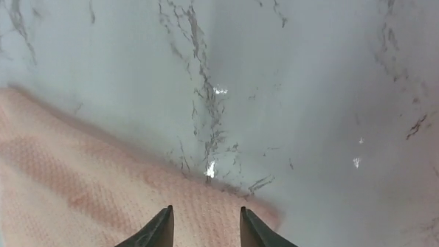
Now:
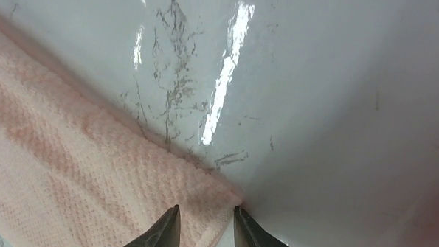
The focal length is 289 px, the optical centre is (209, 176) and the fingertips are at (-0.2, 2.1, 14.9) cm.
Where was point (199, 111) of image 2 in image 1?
[232, 152]
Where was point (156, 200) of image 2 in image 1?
[209, 229]
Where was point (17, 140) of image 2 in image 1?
[76, 207]
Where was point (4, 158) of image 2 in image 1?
[56, 230]
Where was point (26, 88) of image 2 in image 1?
[84, 163]
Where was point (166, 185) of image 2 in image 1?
[217, 214]
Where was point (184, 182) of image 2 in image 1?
[230, 209]
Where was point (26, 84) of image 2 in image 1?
[84, 159]
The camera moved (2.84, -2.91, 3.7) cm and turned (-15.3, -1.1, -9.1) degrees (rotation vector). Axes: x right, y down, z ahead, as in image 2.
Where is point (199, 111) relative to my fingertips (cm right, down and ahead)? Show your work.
Same point in image 1: (232, 152)
Lens distortion: small
Corrected for the turn = (232, 152) rotated by (15.3, 1.1, 9.1) degrees = (249, 76)
Shift in x = 249 − 199 = 50 px
Pixels from centre = 249 − 209 = 40 px
Depth = (focal length × move right − pixels from centre × move ahead) ÷ shift = (289 × 2.84 − 40 × 3.7) ÷ 50 = (820.76 − 148) ÷ 50 = 672.76 ÷ 50 = 13.5 cm
Right of the camera = (x − centre x) × depth ÷ focal length = (199 − 209) × 13.5 ÷ 289 = -0.5 cm
Down from the camera = (y − centre y) × depth ÷ focal length = (111 − 176) × 13.5 ÷ 289 = -3.0 cm
Offset = (right, down, depth) − fingertips = (-0.5, -3.0, 13.5) − (-0.2, 2.1, 14.9) = (-0.3, -5.1, -1.4) cm
Is that point where the fingertips would close? no
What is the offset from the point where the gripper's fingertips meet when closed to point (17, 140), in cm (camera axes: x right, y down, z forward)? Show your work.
Same point in image 1: (76, 207)
Lens distortion: small
Corrected for the turn = (76, 207) rotated by (15.3, 1.1, 9.1) degrees = (83, 108)
Shift in x = 83 − 17 = 66 px
Pixels from centre = 83 − 209 = -126 px
Depth = (focal length × move right − pixels from centre × move ahead) ÷ shift = (289 × 2.84 − (-126) × 3.7) ÷ 66 = (820.76 − (-466.2)) ÷ 66 = 1286.96 ÷ 66 = 19.5 cm
Right of the camera = (x − centre x) × depth ÷ focal length = (17 − 209) × 19.5 ÷ 289 = -13.0 cm
Down from the camera = (y − centre y) × depth ÷ focal length = (140 − 176) × 19.5 ÷ 289 = -2.4 cm
Offset = (right, down, depth) − fingertips = (-13.0, -2.4, 19.5) − (-0.2, 2.1, 14.9) = (-12.8, -4.5, 4.6) cm
Is that point where the fingertips would close? no
